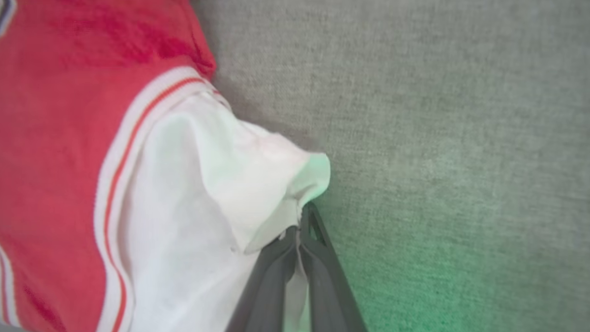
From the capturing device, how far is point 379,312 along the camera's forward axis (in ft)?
0.30

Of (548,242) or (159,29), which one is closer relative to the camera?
(548,242)

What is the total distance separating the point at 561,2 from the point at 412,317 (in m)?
0.13

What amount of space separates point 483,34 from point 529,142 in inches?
1.69

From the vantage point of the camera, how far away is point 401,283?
0.293 feet

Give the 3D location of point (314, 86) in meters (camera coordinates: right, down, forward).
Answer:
(0.008, -0.032, 0.100)

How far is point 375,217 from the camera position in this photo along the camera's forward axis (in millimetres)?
92

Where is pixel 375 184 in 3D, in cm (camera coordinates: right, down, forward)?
(3.0, 0.7, 9.3)

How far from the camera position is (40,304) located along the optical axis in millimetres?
115

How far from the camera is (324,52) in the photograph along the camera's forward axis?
101mm

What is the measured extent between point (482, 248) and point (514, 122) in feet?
0.15

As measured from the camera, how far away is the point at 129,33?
10.2 centimetres

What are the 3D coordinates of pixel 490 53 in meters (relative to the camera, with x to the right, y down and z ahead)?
(0.072, -0.041, 0.088)

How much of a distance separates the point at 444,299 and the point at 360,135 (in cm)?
6.6

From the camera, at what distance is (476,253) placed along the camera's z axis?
0.09 meters

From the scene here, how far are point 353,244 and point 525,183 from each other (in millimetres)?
63

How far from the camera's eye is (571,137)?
0.08 metres

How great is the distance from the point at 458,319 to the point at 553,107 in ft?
0.27

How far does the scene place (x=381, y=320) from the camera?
0.09m
